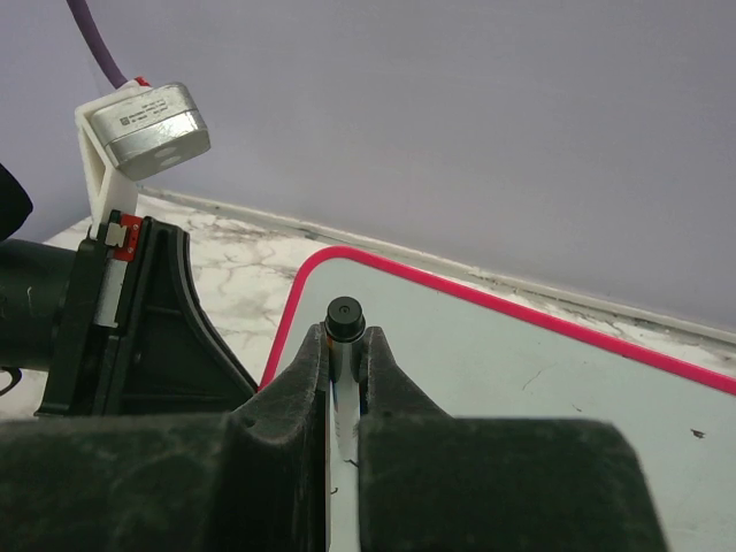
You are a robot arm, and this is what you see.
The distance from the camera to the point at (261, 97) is 60.3 centimetres.
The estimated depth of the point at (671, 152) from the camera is 45.4 centimetres.
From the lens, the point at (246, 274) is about 59.2 centimetres away.
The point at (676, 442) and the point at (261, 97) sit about 59.4 centimetres from each other.
